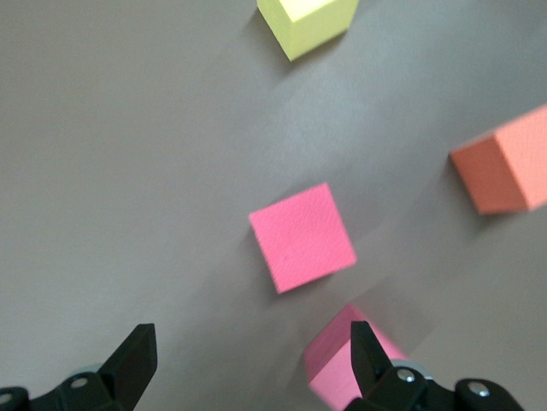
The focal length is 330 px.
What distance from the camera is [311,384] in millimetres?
232

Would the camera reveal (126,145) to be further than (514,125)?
Yes

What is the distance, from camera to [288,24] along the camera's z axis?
25.2 centimetres

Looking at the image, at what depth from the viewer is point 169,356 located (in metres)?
0.294

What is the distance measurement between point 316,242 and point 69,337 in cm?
24.3

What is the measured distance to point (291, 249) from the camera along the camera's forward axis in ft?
0.778

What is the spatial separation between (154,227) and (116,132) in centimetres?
9.4

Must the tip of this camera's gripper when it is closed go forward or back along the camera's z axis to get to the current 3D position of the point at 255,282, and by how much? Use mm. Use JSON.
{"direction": "forward", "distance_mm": 130}

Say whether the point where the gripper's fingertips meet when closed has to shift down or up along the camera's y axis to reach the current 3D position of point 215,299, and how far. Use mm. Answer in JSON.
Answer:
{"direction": "down", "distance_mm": 22}

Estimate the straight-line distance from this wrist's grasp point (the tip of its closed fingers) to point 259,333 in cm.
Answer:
13.9

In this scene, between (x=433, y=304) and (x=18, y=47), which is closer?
(x=433, y=304)

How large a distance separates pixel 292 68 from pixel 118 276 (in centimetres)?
24.6

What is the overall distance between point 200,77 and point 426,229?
24.5cm

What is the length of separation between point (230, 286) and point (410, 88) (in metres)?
0.240

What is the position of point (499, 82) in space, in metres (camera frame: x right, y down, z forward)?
(0.201, -0.111, 0.294)

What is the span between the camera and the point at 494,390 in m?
0.093

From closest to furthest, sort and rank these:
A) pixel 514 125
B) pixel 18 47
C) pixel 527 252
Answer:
pixel 514 125 → pixel 527 252 → pixel 18 47

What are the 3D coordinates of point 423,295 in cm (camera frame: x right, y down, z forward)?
(13.0, 7.8, 28.9)

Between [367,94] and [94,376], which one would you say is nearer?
[94,376]

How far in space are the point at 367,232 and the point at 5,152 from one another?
1.122 feet

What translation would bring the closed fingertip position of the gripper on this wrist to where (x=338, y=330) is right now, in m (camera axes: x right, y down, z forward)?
(0.061, 0.039, 0.101)

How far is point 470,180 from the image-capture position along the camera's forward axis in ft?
0.925

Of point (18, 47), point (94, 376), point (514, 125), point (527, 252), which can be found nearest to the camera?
point (94, 376)

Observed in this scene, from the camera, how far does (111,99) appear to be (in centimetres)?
30.3

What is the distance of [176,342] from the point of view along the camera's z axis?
0.294 metres

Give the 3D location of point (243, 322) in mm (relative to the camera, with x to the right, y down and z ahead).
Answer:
(-29, 102, 293)

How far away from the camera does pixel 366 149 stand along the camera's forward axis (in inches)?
11.61
